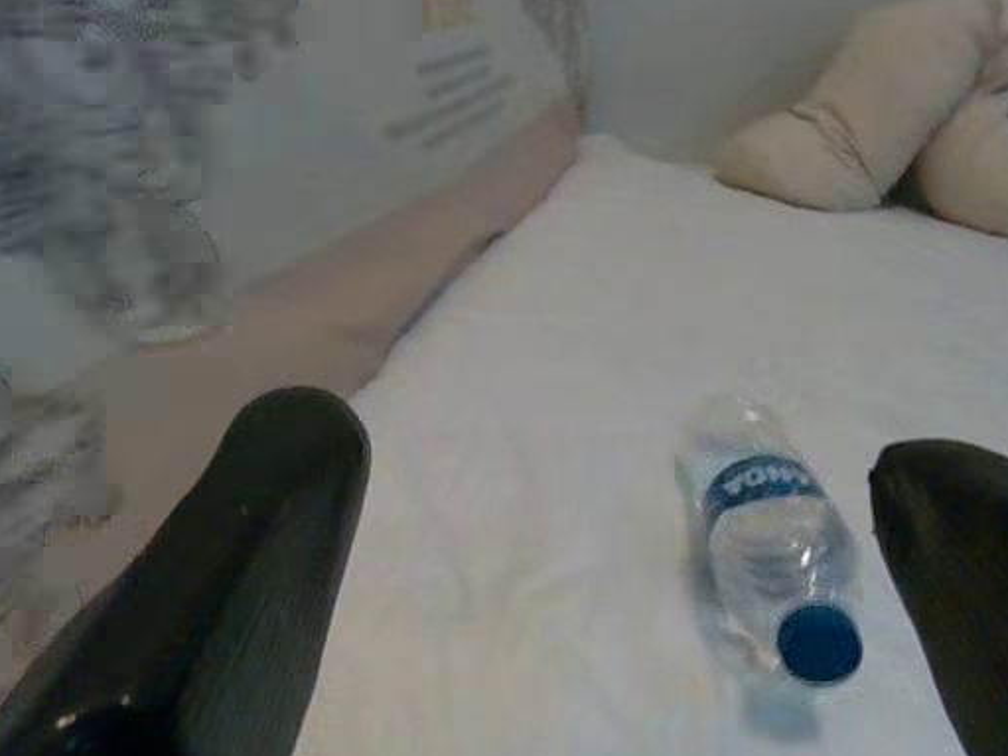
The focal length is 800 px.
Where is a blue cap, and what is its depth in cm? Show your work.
Location: (817, 640)
Endpoints: (778, 644), (861, 644)
Size in the image = 861 - 778 = 83 px
Physical size ≈ 3.0 cm
Distance from the camera = focal length · physical size / size in the image = 800 · 3.0 / 83 = 28.9 cm
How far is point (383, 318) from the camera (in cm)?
56.0
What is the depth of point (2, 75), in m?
0.300
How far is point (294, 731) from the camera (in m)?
0.083
